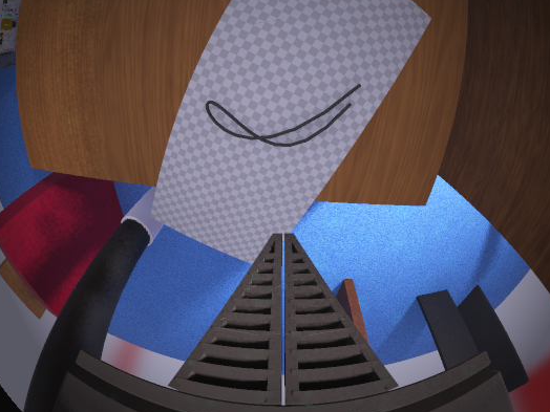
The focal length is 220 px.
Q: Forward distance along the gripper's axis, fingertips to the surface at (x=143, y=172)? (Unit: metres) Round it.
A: 0.26 m
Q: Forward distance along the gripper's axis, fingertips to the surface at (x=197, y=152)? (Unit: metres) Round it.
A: 0.26 m
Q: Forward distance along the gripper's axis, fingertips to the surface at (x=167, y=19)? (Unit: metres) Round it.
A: 0.27 m
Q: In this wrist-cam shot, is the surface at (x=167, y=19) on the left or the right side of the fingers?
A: left
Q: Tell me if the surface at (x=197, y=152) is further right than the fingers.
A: no
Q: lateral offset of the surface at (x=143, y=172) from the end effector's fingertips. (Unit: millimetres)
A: 277 mm to the left
